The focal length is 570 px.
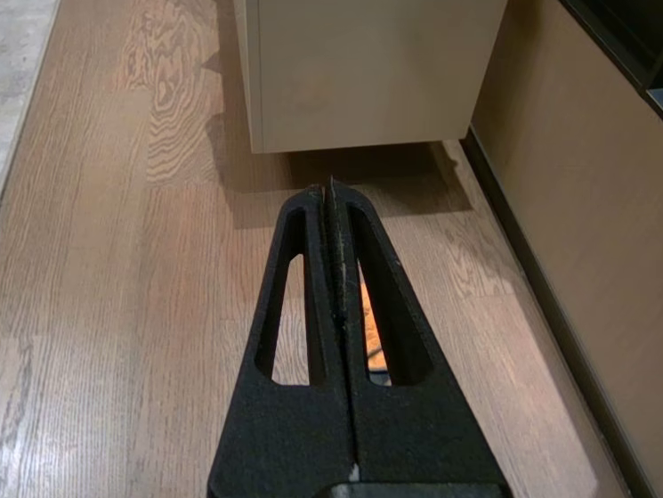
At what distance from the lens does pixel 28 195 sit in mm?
1011

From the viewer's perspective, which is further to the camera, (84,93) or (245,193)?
(84,93)

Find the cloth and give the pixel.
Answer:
(374, 323)

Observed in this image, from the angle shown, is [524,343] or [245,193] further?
[245,193]

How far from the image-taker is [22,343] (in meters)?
0.825

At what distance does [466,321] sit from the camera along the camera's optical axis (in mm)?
925

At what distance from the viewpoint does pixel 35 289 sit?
0.885 m

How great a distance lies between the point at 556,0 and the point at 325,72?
1.113 ft

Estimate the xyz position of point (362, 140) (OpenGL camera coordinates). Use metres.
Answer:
(0.049, 0.191, -0.991)

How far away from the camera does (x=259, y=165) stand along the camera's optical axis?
1114mm

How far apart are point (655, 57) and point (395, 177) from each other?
519 mm

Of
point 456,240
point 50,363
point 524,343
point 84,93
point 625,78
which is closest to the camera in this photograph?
point 625,78

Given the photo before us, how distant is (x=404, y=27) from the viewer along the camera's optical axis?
0.842 metres

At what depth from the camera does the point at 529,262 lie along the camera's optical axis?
975 millimetres

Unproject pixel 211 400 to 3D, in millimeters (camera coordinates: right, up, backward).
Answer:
(-172, -210, -799)

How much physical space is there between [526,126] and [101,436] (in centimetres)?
78.5

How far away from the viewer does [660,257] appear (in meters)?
0.685

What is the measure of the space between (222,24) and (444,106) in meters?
0.746
